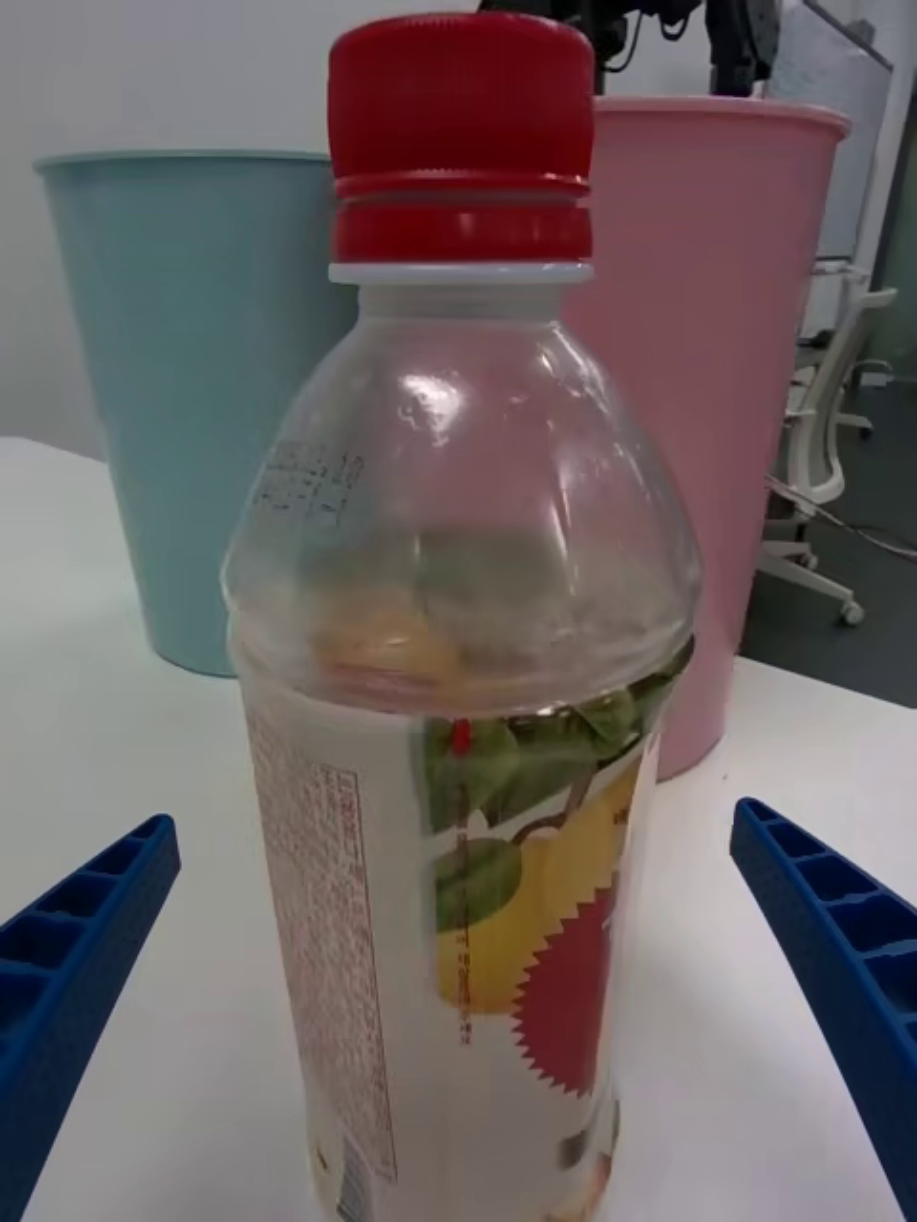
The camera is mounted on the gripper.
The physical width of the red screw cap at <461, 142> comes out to 3 centimetres.
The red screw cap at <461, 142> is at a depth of 8 centimetres.
